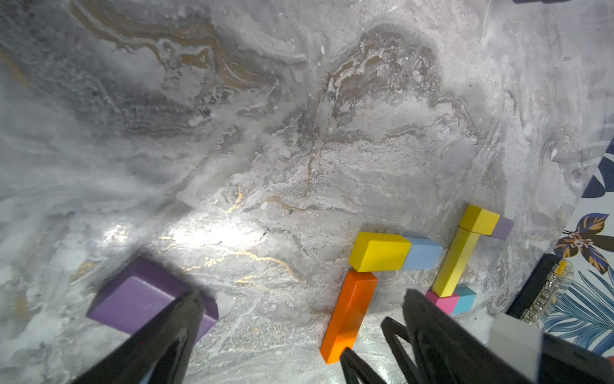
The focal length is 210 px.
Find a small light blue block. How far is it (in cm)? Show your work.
Location: (425, 251)
Endpoints: (421, 269), (423, 238)
Span in pixels = sqrt((423 - 421)**2 + (269 - 238)**2) = 31 px
Actual span ~ 3.2 cm
Distance = focal length * actual span / span in pixels = 210 * 3.2 / 31 = 21.7 cm
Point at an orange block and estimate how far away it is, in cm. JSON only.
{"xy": [361, 282], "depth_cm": 19.4}
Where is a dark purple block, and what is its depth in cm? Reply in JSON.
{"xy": [504, 226], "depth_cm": 30.6}
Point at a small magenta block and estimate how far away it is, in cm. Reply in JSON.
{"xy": [451, 301], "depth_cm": 29.6}
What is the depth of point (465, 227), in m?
0.268
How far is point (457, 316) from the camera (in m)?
0.364
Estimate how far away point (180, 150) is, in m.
0.114
